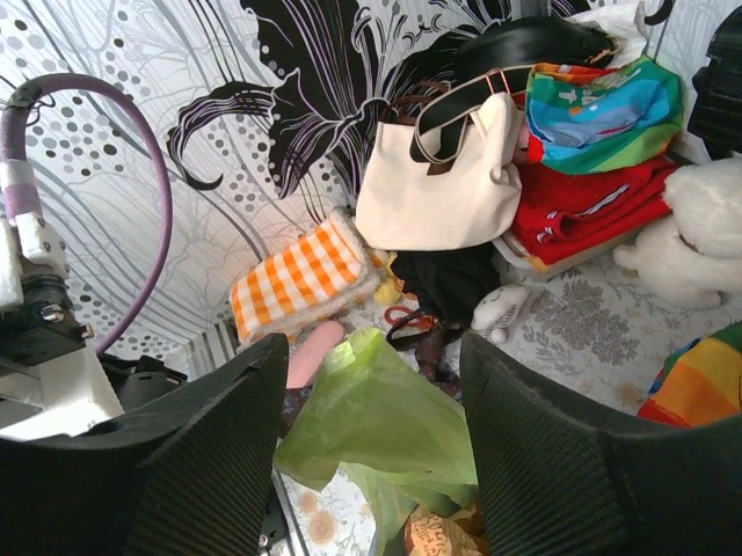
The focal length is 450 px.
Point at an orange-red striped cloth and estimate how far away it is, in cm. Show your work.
Position in the image: (326, 272)
Opposite edges: (235, 312), (363, 248)
Apparent span = √((363 − 235)² + (312 − 248)²) = 143 px
Actual span ≈ 24.3 cm
Distance = focal length × actual span ÷ apparent span = 450 × 24.3 ÷ 143 = 76.5 cm
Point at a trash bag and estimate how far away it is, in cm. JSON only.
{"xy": [375, 419], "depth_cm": 11.6}
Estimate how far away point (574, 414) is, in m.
0.078
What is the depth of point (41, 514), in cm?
4.5
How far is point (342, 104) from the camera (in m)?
0.717
